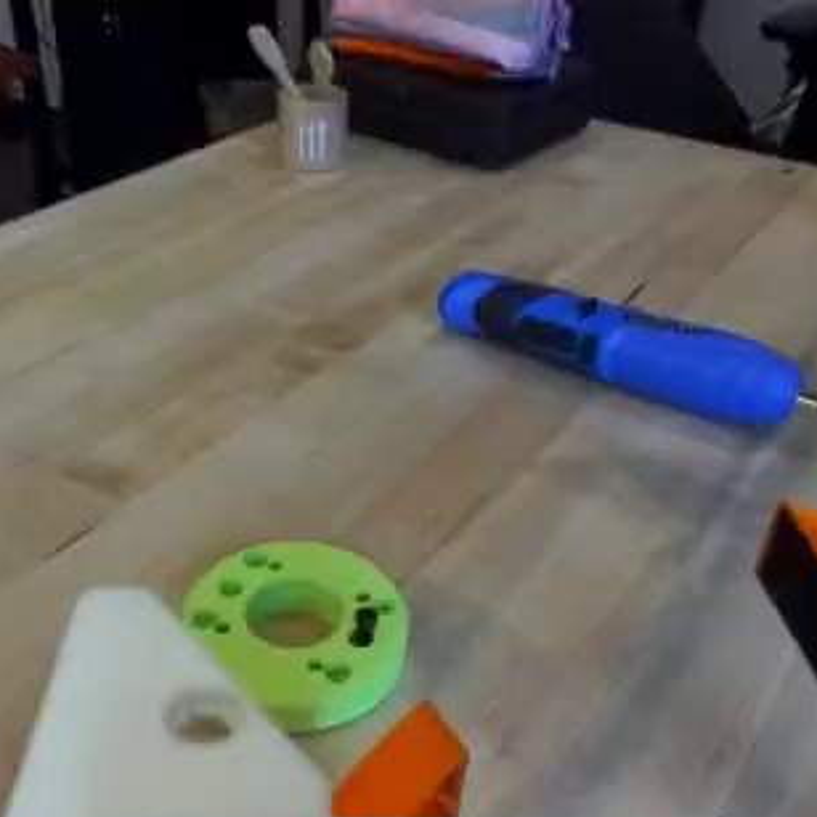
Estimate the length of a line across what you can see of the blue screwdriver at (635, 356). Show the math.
Physical size ≈ 4.3 cm
Opposite edges: (625, 389), (649, 313)
Size in the image = √((649 - 625)² + (389 - 313)²) = 80 px
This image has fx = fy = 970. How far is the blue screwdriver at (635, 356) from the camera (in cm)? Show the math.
Distance = focal length × physical size / size in the image = 970 × 4.3 / 80 = 52.1 cm
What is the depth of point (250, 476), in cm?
48.0
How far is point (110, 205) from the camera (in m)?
0.75
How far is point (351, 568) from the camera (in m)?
0.40
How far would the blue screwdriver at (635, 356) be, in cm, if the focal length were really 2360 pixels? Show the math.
Distance = focal length × physical size / size in the image = 2360 × 4.3 / 80 = 126.8 cm
